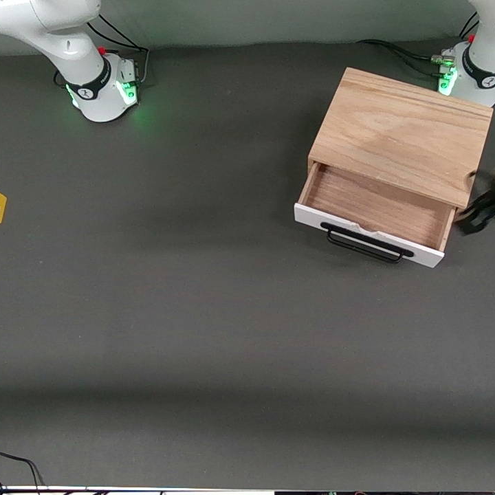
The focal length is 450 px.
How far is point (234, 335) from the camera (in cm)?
104.4
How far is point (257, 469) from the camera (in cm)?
94.2
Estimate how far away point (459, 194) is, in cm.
91.1
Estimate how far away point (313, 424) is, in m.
0.970
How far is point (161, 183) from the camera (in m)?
1.193
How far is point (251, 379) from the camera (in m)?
1.009
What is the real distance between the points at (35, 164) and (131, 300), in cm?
49.5
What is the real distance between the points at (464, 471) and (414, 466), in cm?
10.3
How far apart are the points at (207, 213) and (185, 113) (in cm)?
32.1
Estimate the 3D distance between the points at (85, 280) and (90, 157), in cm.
35.6
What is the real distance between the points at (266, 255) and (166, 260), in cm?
25.0
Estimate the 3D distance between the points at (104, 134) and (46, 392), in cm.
69.1
